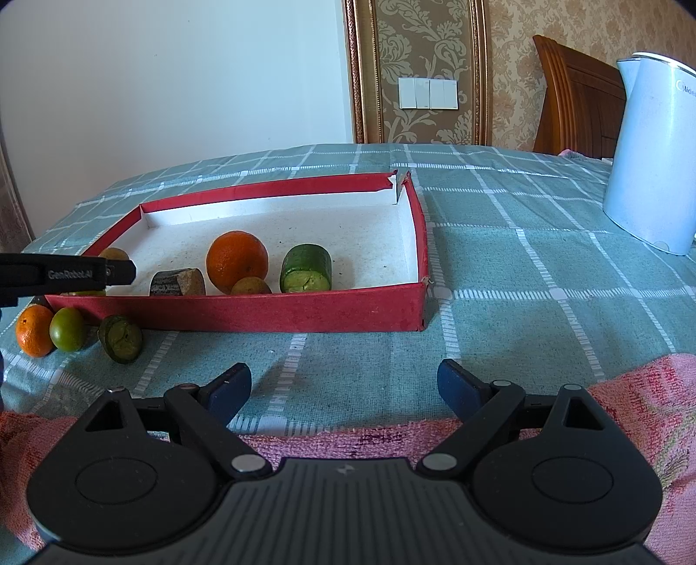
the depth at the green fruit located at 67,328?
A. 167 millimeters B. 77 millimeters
A. 167 millimeters

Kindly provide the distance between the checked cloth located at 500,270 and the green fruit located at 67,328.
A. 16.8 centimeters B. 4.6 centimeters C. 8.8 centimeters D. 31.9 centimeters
D. 31.9 centimeters

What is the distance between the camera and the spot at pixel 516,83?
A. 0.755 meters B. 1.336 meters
A. 0.755 meters

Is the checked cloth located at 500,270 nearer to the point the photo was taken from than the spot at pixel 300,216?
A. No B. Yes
B. Yes

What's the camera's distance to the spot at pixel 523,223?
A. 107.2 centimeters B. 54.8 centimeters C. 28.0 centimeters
C. 28.0 centimeters

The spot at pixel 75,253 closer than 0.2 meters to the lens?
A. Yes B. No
B. No

